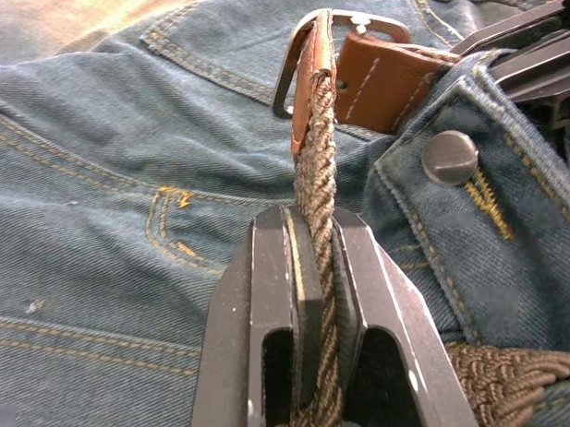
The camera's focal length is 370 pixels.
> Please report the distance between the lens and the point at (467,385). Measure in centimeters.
8.2 centimeters.
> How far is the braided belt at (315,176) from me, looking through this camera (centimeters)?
7.4 centimeters.
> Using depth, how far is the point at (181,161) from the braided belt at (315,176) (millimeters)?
111 millimeters.
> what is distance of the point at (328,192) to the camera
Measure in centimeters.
7.2 centimeters.
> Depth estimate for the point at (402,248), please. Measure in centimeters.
11.6 centimeters.
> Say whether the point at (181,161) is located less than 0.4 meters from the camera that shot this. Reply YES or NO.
YES.
